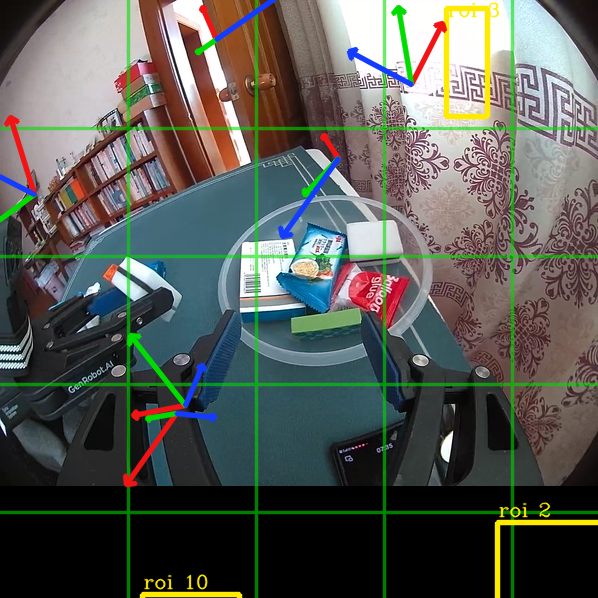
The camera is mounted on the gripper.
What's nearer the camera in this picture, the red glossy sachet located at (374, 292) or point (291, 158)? The red glossy sachet located at (374, 292)
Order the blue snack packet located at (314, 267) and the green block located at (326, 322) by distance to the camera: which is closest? The green block
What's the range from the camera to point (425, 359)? 0.072 m
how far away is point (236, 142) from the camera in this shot 2.369 m
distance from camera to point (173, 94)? 0.984 m
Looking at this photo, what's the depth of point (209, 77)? 1.701 m
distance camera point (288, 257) 0.260 m
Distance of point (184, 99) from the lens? 1.048 m
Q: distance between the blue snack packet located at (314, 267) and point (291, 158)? 0.407 m
